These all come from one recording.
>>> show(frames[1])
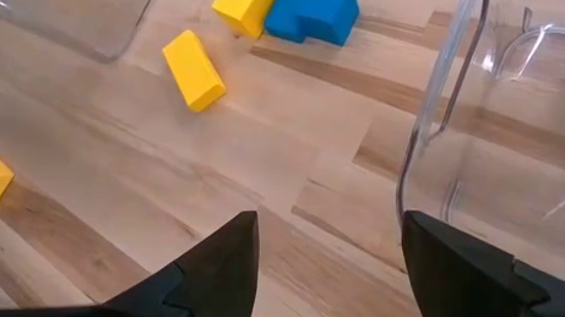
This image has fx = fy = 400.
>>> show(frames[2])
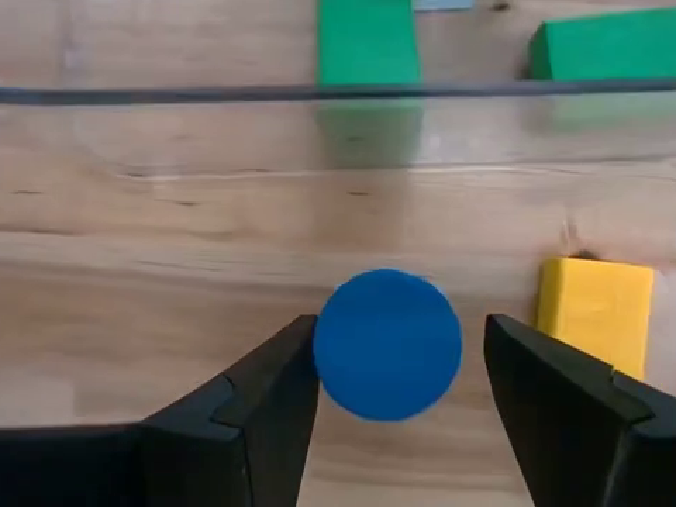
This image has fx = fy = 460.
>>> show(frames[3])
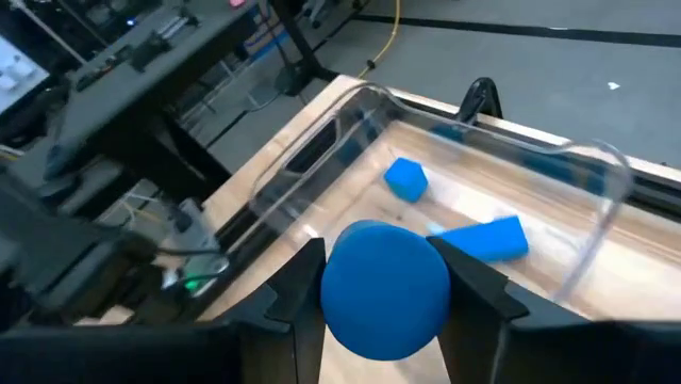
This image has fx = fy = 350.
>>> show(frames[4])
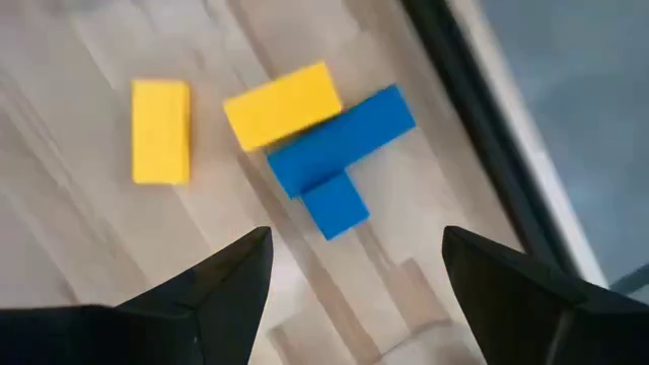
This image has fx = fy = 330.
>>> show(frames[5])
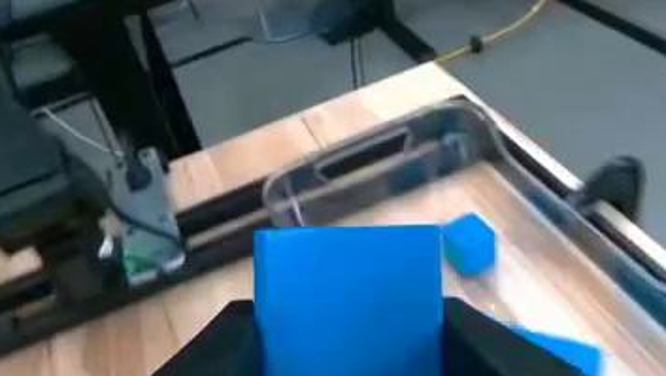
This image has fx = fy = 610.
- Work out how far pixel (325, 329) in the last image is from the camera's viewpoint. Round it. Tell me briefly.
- Roughly 9 centimeters from the viewpoint.
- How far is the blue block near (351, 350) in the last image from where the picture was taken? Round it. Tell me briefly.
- Roughly 9 centimeters.
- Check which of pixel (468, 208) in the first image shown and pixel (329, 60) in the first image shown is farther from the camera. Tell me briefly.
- That would be pixel (329, 60) in the first image shown.
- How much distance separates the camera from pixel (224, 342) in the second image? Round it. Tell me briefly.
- I'd say 16 centimeters.
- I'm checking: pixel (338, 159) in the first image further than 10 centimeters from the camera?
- Yes
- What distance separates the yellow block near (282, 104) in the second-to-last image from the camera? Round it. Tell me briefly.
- Close to 18 centimeters.
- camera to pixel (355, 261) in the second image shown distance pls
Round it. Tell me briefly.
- Estimated at 15 centimeters.
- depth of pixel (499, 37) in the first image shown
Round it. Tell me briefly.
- 24 centimeters.
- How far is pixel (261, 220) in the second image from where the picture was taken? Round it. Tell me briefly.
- 16 centimeters, roughly.
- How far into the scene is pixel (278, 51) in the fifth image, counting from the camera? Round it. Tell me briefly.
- Around 268 centimeters.
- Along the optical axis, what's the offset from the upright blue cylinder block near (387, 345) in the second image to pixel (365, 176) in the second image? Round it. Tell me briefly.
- 6 centimeters behind.
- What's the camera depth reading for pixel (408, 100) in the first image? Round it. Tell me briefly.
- 25 centimeters from the camera.
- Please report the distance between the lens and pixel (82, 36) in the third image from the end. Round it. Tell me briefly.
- About 239 centimeters from the camera.
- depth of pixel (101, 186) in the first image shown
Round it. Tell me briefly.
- Maybe 33 centimeters.
